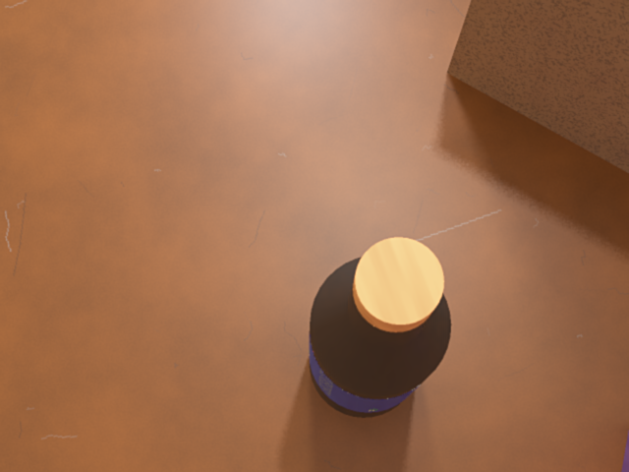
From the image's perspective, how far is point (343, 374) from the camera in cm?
43.3

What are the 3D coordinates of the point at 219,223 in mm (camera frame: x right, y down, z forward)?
(-54, -7, 597)

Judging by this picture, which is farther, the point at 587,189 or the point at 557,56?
the point at 587,189

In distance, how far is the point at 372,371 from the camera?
0.421 meters

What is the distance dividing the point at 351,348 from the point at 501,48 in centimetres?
21.9

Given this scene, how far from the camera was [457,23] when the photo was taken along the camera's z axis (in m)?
0.628

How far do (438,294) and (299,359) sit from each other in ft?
0.775

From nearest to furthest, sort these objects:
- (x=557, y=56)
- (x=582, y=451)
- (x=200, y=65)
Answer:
(x=557, y=56) → (x=582, y=451) → (x=200, y=65)

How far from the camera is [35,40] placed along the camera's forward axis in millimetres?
623

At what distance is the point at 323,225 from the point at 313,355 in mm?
140

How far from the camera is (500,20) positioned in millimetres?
530

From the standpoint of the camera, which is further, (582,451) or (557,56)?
(582,451)

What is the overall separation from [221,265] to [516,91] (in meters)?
0.193

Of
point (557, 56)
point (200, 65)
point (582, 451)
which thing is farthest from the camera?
point (200, 65)

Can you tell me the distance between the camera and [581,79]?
0.539 m

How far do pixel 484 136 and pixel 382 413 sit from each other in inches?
6.77

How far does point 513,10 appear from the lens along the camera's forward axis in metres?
0.515

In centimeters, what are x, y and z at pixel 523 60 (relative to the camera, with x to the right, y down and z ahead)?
(11.0, -9.3, 55.5)

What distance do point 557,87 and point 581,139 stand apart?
0.052m

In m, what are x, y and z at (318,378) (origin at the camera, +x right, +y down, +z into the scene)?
(0.002, 0.068, 0.505)

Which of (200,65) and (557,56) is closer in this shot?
(557,56)

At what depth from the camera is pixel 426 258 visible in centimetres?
35.7

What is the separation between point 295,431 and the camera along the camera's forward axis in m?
0.570
